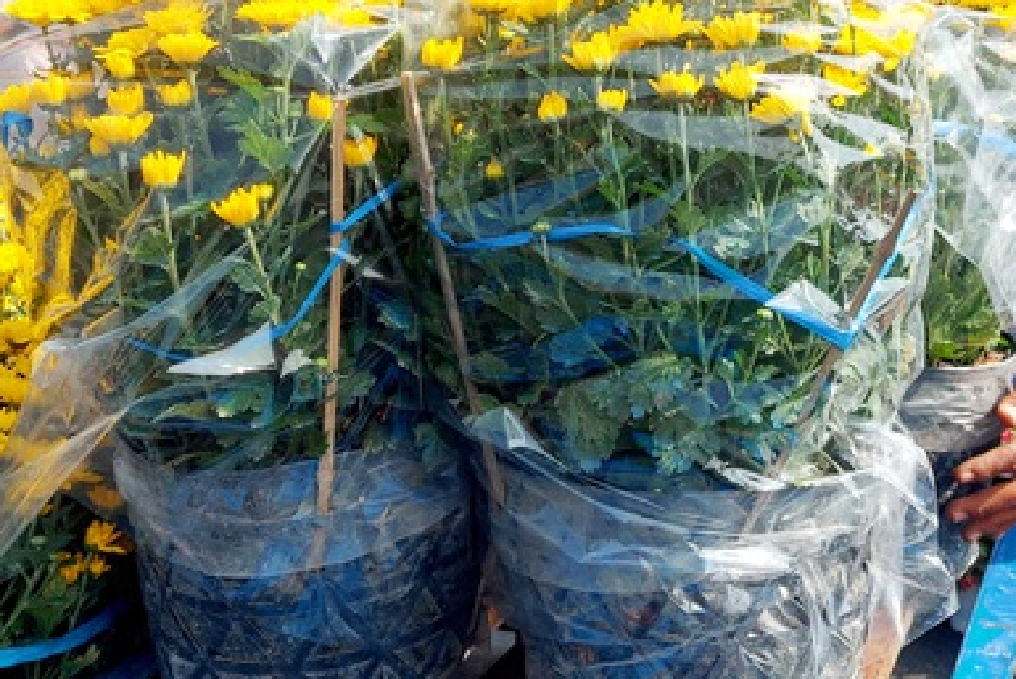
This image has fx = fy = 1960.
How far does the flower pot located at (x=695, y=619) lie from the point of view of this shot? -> Roughly 1.30 meters.
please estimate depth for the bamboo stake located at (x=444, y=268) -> It's about 1.36 meters away.
